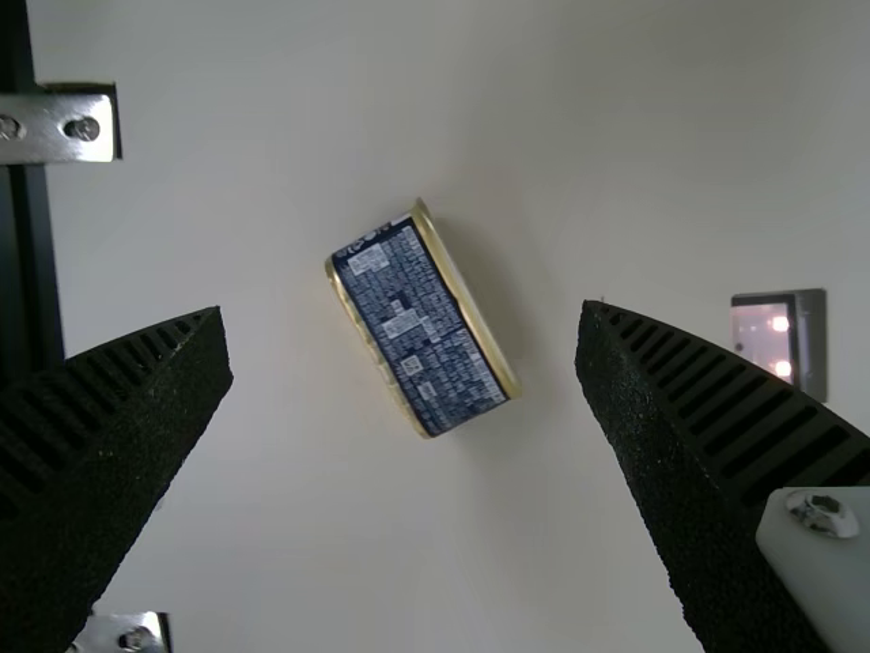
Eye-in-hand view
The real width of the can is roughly 4.9 cm.
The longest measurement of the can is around 9.1 cm.
